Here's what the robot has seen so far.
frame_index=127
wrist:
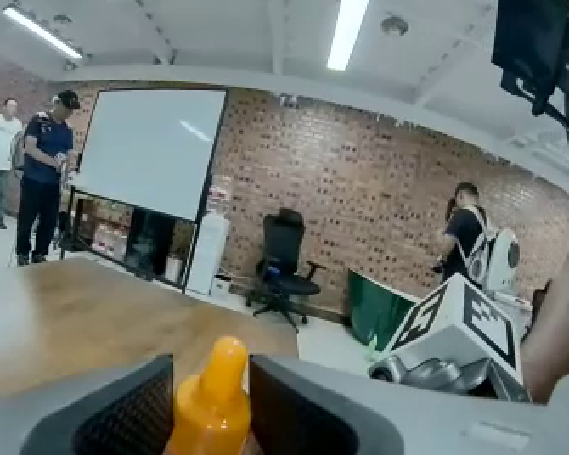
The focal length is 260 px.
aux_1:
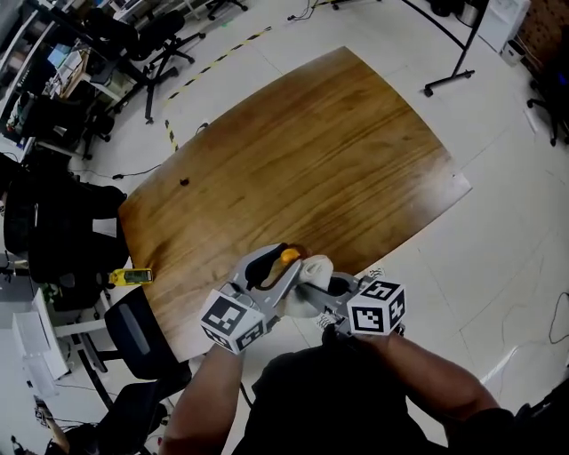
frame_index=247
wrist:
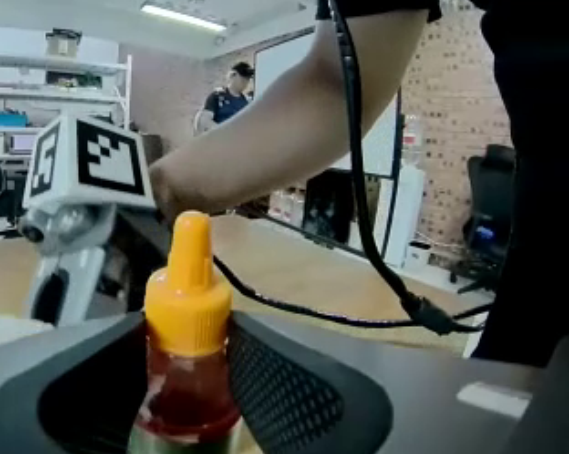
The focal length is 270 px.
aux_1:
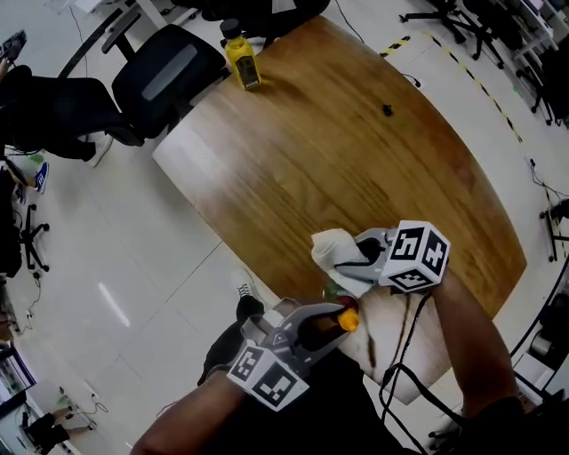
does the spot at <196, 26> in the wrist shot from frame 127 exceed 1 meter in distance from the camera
yep
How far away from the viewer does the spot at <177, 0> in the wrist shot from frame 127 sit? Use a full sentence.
The camera sees the spot at <177, 0> in the wrist shot from frame 127 at a depth of 1.96 meters.
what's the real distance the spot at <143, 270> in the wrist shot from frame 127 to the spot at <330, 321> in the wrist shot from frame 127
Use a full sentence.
In the real scene, the spot at <143, 270> in the wrist shot from frame 127 and the spot at <330, 321> in the wrist shot from frame 127 are separated by 2.18 meters, point to point.
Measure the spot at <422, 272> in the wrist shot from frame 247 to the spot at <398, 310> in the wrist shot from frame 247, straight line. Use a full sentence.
The distance from the spot at <422, 272> in the wrist shot from frame 247 to the spot at <398, 310> in the wrist shot from frame 247 is 2.41 meters.
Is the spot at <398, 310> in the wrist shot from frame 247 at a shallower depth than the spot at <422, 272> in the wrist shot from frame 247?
yep
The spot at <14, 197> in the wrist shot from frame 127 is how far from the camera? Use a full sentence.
The depth of the spot at <14, 197> in the wrist shot from frame 127 is 2.74 meters.
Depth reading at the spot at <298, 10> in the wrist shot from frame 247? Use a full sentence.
Measured from the camera, the spot at <298, 10> in the wrist shot from frame 247 is 3.08 meters away.
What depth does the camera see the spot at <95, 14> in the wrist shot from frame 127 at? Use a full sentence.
Along the camera's viewing axis, the spot at <95, 14> in the wrist shot from frame 127 is 1.97 meters out.
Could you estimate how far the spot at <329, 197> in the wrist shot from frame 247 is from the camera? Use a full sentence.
The spot at <329, 197> in the wrist shot from frame 247 sits 2.77 meters from the camera.
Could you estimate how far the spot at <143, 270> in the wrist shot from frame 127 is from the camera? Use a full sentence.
The spot at <143, 270> in the wrist shot from frame 127 appears at a camera distance of 2.39 meters.
